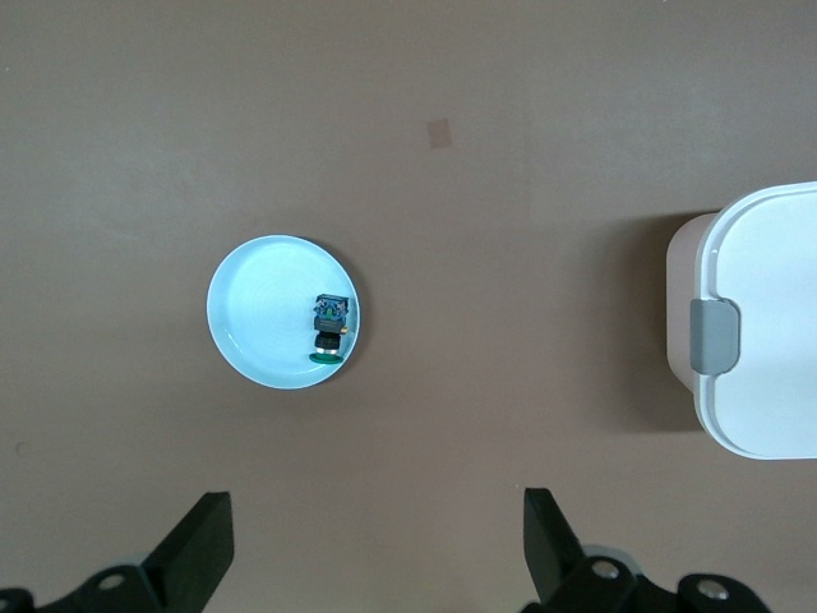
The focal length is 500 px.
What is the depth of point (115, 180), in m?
0.593
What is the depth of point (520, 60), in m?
0.532
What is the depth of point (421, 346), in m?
0.598
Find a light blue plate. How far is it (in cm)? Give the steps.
Pixel: (268, 284)
Edges: (227, 256), (339, 368)
Apparent size = √((339 - 227)² + (368 - 256)²) = 158 px
Actual size ≈ 18.7 cm
Depth = focal length × actual size / apparent size = 500 × 18.7 / 158 = 59.2 cm
